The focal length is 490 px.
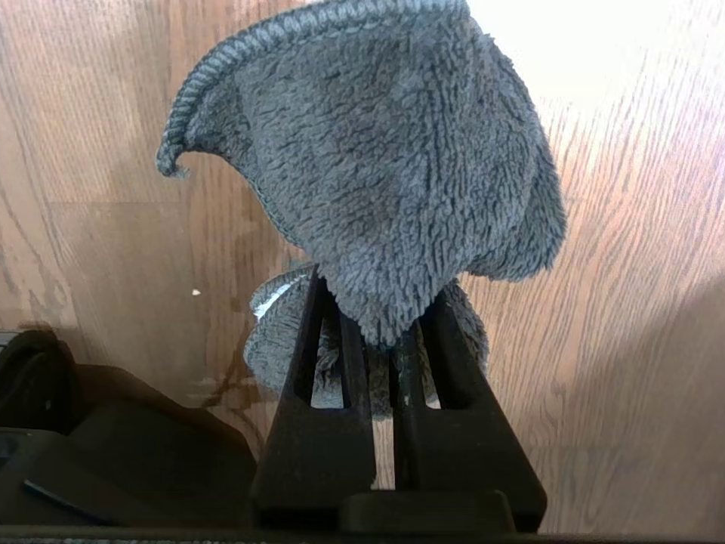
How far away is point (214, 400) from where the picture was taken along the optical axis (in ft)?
1.754

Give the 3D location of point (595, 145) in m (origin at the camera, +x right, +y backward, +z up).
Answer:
(0.202, -0.438, 0.111)

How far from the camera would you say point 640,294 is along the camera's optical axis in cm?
50.8

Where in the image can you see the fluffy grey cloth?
[390,174]

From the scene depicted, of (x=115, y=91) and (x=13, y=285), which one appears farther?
(x=13, y=285)

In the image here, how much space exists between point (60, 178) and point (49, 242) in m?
0.067

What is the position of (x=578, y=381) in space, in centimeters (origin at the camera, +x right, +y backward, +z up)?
(23.8, -55.5, -12.1)

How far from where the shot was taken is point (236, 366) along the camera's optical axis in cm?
51.7

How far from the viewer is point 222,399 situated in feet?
1.755

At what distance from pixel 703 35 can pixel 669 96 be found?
0.156ft

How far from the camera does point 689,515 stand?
659 millimetres

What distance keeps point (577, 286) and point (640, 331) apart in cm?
9.4

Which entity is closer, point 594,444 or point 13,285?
point 13,285

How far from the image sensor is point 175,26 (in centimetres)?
37.4

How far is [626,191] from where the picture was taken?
459 millimetres

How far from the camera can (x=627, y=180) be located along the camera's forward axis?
454 mm

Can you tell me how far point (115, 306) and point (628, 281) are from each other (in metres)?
0.515

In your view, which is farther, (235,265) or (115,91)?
(235,265)
